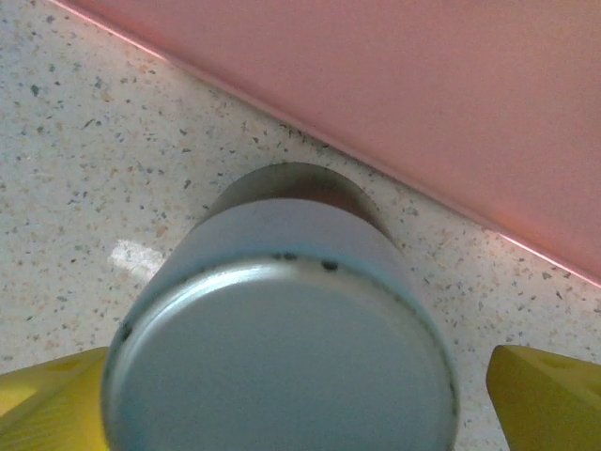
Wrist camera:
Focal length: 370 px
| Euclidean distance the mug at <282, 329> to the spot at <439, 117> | 12.4 centimetres |
